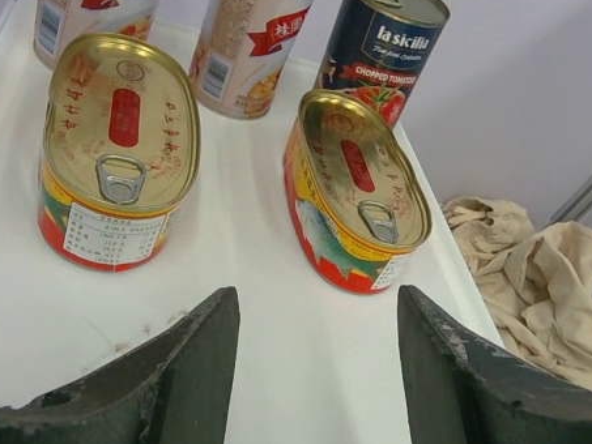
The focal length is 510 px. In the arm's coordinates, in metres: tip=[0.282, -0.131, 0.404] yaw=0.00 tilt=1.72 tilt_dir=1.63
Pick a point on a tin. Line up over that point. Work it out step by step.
Tin: at (120, 159)
Going straight down, the gripper lands at: (232, 433)
Offset right in the image ≈ -0.077 m
Offset up in the image ≈ 0.097 m
Image right, in the arm's axes = (cos(yaw), sin(yaw)) = (cos(0.00), sin(0.00)) = (1.000, 0.000)
Image up, in the arm's axes = (-sin(yaw), cos(yaw)) = (0.000, 1.000)
Move = offset right * image right + offset up * image up = -0.077 * (1.000, 0.000) + 0.097 * (0.000, 1.000) = (-0.077, 0.097) m
New position = tip + move = (0.282, -0.131) + (-0.077, 0.097) = (0.205, -0.034) m
Length of the move = sqrt((-0.077)^2 + 0.097^2) = 0.124 m
Lined up before the move (within 0.02 m)? 0.124 >= 0.02, so no
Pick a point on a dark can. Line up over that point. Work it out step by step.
Dark can: at (390, 22)
Going straight down, the gripper lands at: (232, 433)
Offset right in the image ≈ 0.043 m
Offset up in the image ≈ 0.237 m
Image right, in the arm's axes = (cos(yaw), sin(yaw)) = (cos(0.00), sin(0.00)) = (1.000, 0.000)
Image up, in the arm's axes = (-sin(yaw), cos(yaw)) = (0.000, 1.000)
Move = offset right * image right + offset up * image up = 0.043 * (1.000, 0.000) + 0.237 * (0.000, 1.000) = (0.043, 0.237) m
New position = tip + move = (0.282, -0.131) + (0.043, 0.237) = (0.325, 0.106) m
Length of the move = sqrt(0.043^2 + 0.237^2) = 0.241 m
Lined up before the move (within 0.02 m)? 0.241 >= 0.02, so no
